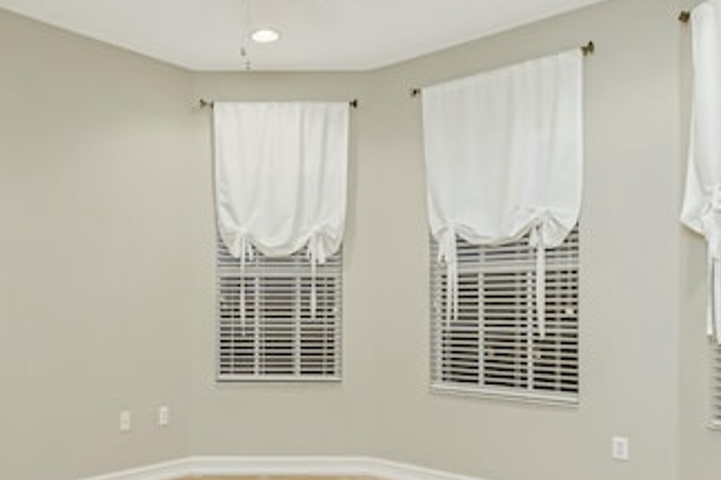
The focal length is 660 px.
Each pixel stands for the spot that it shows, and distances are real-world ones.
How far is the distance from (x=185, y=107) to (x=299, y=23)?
1.12 metres

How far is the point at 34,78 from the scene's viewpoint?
3.73 m

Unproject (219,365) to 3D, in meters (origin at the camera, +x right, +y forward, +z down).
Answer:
(-1.01, 4.57, 0.90)

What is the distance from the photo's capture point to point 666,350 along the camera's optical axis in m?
3.84

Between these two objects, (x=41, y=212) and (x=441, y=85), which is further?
(x=441, y=85)

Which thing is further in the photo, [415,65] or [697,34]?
[415,65]

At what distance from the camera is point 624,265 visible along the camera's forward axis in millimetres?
3980

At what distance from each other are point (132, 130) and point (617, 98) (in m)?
2.87

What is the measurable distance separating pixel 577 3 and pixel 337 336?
2.47m

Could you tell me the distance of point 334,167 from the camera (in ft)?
15.7

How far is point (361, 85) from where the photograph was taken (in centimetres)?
492

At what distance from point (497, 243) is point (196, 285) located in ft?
6.55

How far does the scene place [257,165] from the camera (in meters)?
4.68

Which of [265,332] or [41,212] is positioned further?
[265,332]

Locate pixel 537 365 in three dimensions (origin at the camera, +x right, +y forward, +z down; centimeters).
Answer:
(101, 421, 76)

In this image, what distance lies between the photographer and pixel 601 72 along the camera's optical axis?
413 centimetres

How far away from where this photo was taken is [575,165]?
163 inches

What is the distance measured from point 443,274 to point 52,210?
2.56 metres

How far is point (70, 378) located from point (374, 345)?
6.91 ft

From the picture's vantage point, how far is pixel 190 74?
15.4 feet

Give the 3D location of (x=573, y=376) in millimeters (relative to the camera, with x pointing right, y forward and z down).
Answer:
(1170, 4086, 801)
